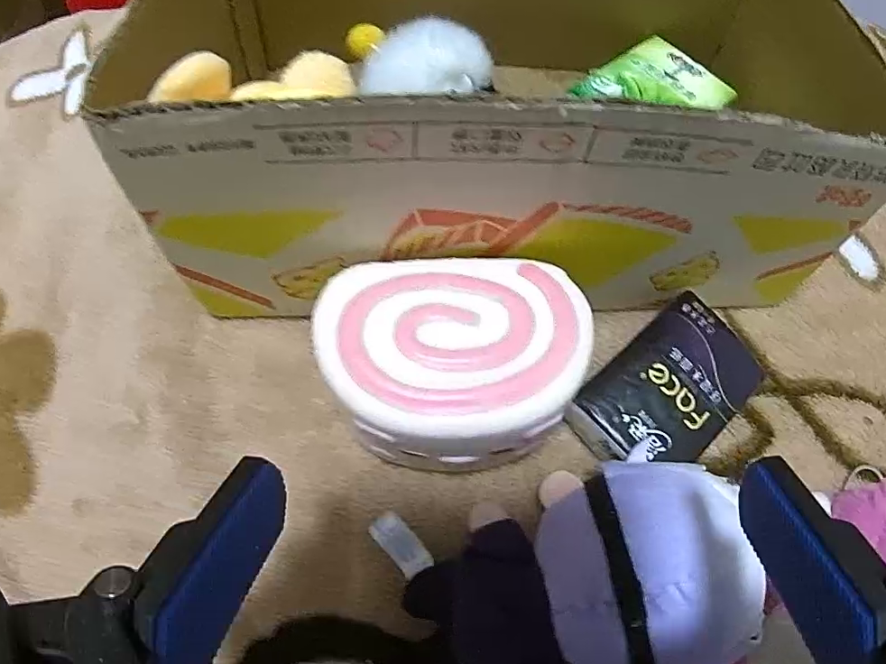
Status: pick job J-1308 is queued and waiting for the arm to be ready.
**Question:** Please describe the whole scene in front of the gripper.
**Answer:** An open cardboard box holding a few soft-looking items and a green packet sits on a fuzzy tan blanket. In front of it are a pink and white object, a dark pack and a purple and black plush toy. The gripper's two blue-padded fingers show at the lower left and right.

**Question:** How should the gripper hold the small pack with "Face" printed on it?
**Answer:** Gently, without crushing it.

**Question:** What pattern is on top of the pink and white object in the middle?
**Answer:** Swirl

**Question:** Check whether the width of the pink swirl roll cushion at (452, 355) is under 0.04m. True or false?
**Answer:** false

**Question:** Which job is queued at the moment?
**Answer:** The queued job is J-1308.

